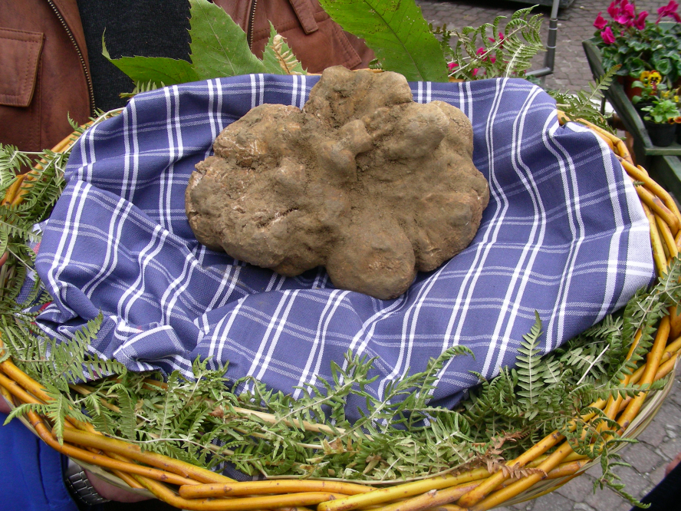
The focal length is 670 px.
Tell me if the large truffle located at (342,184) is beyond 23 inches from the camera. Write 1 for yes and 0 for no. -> 0
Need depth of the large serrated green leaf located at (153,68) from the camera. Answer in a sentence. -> It's 20 inches away.
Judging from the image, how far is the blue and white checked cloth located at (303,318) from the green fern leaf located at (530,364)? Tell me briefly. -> roughly 6 inches
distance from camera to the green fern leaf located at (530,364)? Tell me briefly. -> 15 inches from the camera.
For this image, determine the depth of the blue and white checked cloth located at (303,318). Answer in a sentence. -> I'd estimate 18 inches.
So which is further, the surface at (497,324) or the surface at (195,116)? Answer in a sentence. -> My answer is the surface at (195,116).
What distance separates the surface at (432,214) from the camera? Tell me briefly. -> Approximately 18 inches.
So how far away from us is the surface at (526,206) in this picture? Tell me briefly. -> Estimated at 19 inches.
